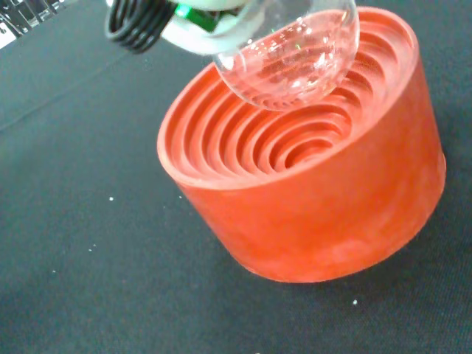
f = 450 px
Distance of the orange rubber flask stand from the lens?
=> 12.6 centimeters
